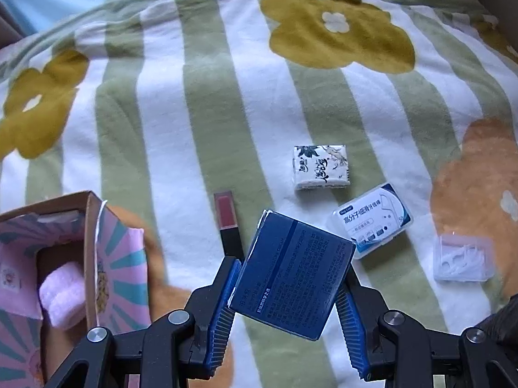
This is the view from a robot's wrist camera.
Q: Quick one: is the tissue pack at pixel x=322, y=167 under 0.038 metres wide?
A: no
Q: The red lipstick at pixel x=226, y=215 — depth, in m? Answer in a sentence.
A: From the viewpoint of this photo, the red lipstick at pixel x=226, y=215 is 0.304 metres away.
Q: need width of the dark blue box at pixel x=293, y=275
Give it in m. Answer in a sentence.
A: The dark blue box at pixel x=293, y=275 is approximately 0.035 metres in width.
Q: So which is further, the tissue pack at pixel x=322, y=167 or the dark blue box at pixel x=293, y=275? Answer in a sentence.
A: Of the tissue pack at pixel x=322, y=167 and the dark blue box at pixel x=293, y=275, the one farther from the camera is the tissue pack.
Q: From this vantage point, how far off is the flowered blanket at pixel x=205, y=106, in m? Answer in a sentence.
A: The estimated depth of the flowered blanket at pixel x=205, y=106 from the camera is 0.346 metres.
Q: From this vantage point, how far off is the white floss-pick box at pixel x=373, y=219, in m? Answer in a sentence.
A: From the viewpoint of this photo, the white floss-pick box at pixel x=373, y=219 is 0.283 metres away.
